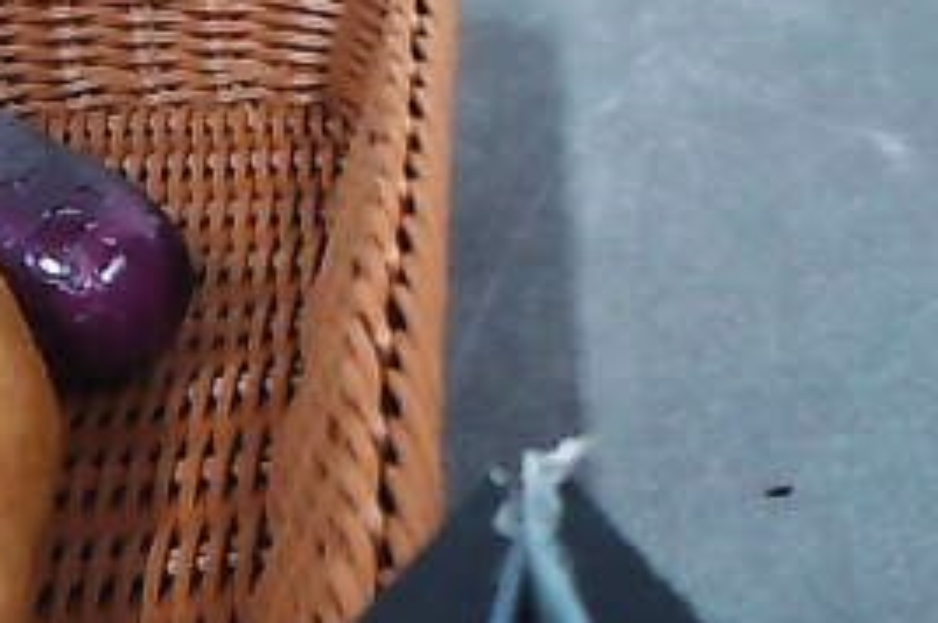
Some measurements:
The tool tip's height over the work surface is 11.6 cm.
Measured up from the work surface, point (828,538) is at 0.0 cm.
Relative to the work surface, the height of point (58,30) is 3.2 cm.
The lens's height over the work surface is 21.4 cm.
